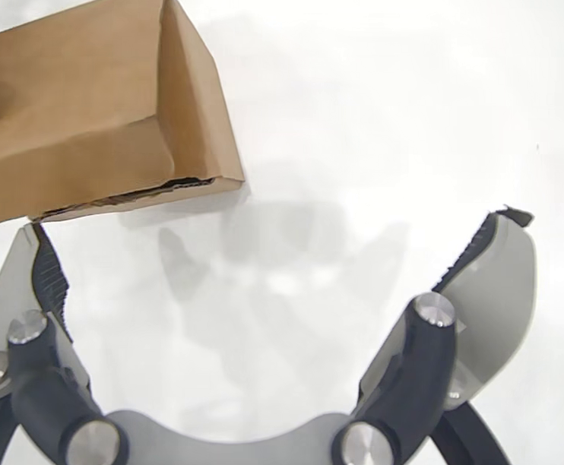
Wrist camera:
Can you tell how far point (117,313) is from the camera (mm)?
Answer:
Approximately 227 mm
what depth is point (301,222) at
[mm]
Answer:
Approximately 215 mm
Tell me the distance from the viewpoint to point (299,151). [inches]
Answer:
Approximately 8.2 in
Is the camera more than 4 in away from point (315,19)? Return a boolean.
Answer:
True
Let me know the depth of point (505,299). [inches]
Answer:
Approximately 3.2 in
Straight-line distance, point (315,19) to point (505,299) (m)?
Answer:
Approximately 0.182 m
